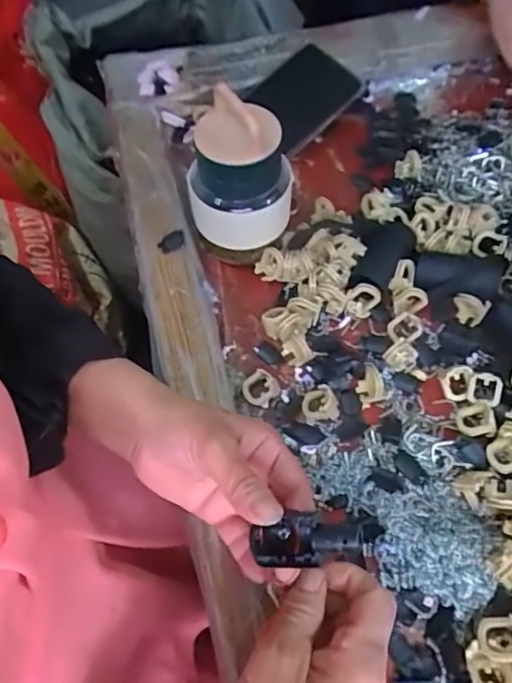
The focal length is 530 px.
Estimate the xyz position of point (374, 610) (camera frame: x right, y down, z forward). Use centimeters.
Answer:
(5.5, 12.5, 24.4)

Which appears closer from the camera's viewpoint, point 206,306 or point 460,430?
point 460,430

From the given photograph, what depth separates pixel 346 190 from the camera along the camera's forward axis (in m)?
0.48

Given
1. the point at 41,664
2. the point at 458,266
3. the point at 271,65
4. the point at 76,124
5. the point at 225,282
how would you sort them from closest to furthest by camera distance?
the point at 41,664
the point at 458,266
the point at 225,282
the point at 271,65
the point at 76,124

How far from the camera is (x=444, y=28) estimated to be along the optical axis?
510 mm

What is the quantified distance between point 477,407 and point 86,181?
694 millimetres

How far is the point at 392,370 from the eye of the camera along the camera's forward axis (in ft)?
1.28

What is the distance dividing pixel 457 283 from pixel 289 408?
158 millimetres

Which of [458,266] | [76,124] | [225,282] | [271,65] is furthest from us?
[76,124]

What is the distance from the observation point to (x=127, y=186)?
47.6 centimetres

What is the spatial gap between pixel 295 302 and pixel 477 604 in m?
0.23

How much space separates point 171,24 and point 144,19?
0.06 meters

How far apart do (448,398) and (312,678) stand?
216 mm

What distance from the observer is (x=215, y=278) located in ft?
1.44

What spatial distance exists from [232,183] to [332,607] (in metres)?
0.27

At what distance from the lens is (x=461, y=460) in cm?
35.2

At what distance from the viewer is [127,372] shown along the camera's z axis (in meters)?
0.31

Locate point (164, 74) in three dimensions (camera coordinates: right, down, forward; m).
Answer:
(-0.093, -0.272, 0.537)

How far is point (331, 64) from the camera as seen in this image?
1.757 feet

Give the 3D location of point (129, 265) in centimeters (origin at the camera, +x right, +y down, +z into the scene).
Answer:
(-21.5, -12.9, 89.2)

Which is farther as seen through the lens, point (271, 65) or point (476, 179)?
point (271, 65)

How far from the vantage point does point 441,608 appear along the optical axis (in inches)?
12.26

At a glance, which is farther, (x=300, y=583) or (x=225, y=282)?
(x=225, y=282)
